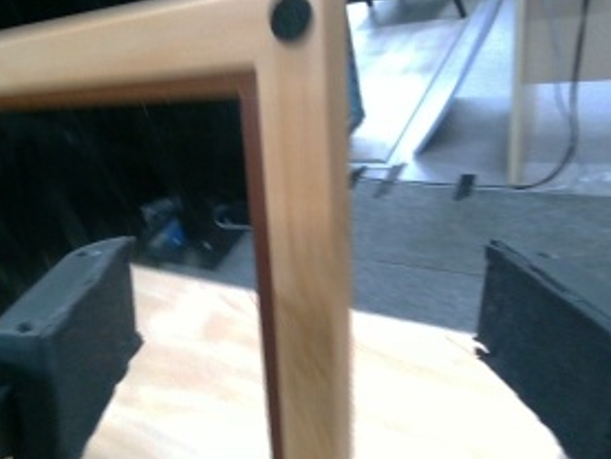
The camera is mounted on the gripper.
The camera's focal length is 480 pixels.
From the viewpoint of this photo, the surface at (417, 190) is 1.74 meters away.
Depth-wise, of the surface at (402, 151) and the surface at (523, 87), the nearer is the surface at (523, 87).
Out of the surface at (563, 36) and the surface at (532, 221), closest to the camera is the surface at (563, 36).
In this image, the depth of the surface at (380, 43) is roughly 3.02 meters.
